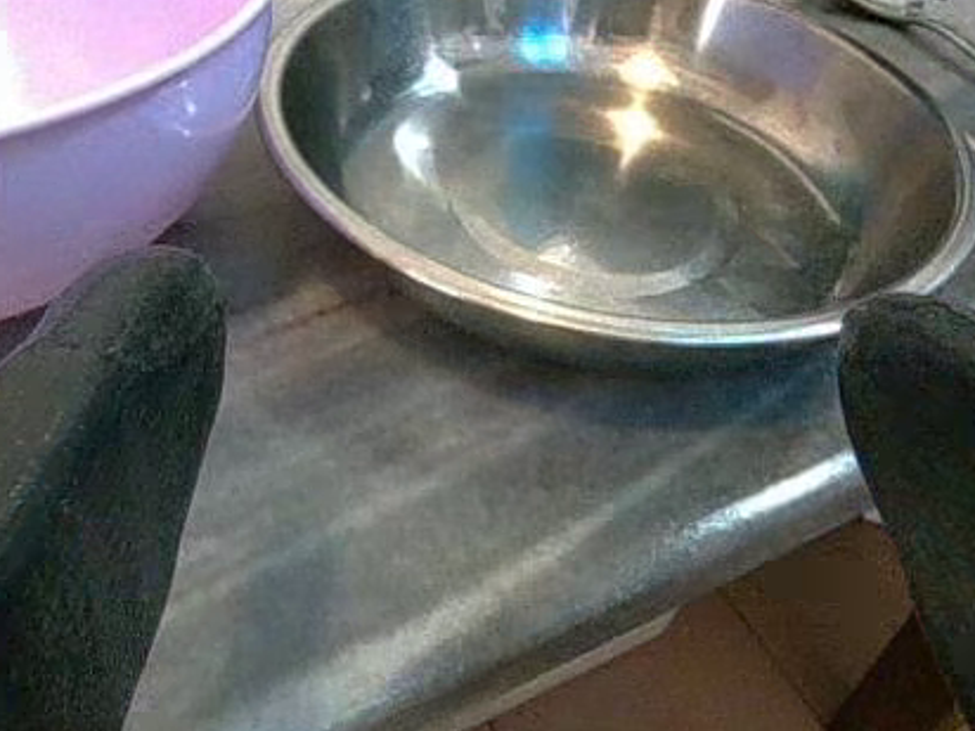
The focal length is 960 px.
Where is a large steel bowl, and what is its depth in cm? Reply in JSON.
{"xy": [616, 164], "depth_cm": 24.0}
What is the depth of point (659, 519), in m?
0.17
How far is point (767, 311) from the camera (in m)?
0.20
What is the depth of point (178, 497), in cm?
8.6
